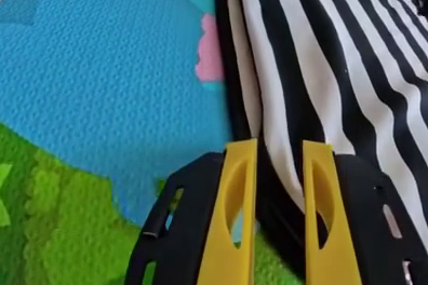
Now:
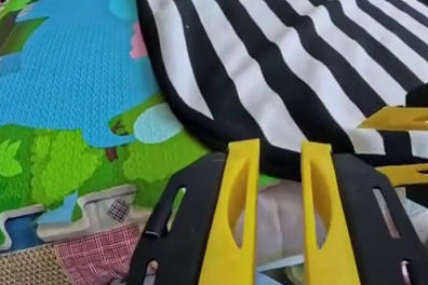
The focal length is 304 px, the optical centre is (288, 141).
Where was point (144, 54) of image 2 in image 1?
[217, 77]
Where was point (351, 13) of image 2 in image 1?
out of view
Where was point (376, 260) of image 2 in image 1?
on the gripper
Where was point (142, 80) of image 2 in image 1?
[209, 124]
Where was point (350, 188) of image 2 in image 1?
on the gripper
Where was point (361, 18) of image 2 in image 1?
out of view
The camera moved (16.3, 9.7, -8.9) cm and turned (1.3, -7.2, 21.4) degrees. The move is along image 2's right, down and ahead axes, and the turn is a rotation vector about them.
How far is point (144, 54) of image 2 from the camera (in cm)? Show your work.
In image 1: (217, 77)
Lens distortion: too large to triangulate
Depth ≈ 43.2 cm
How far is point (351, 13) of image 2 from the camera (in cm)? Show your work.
In image 1: out of view, so can't triangulate
Depth ≈ 56.7 cm
